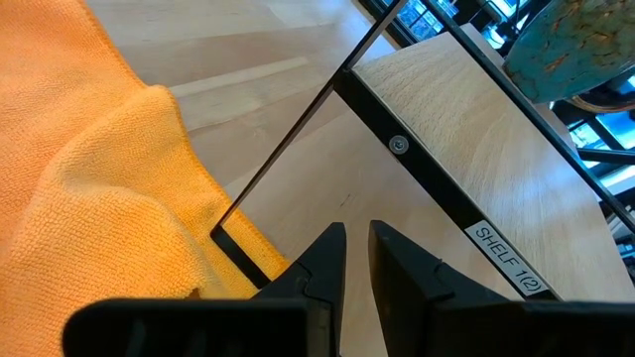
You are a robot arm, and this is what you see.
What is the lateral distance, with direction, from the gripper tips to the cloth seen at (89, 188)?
Roughly 13.3 cm left for the cloth seen at (89, 188).
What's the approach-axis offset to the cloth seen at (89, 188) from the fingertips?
Estimated 6.0 cm.
